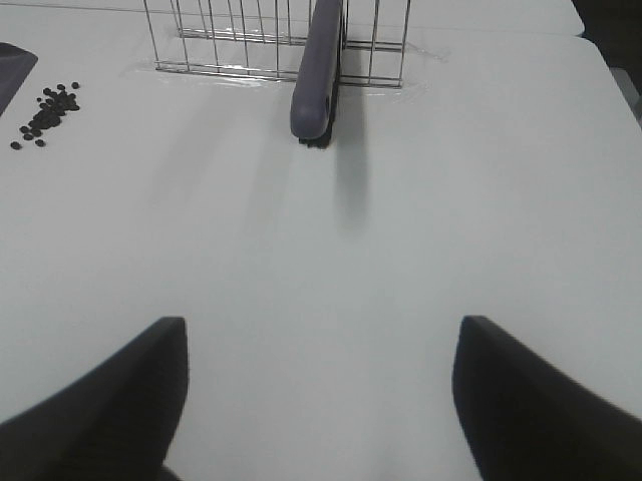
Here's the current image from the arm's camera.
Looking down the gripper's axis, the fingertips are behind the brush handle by 11 inches.
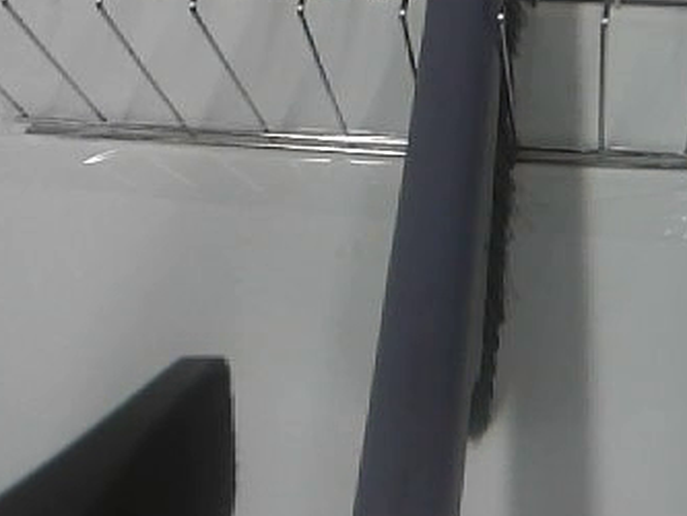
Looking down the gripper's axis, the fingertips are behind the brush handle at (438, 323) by 7 inches.
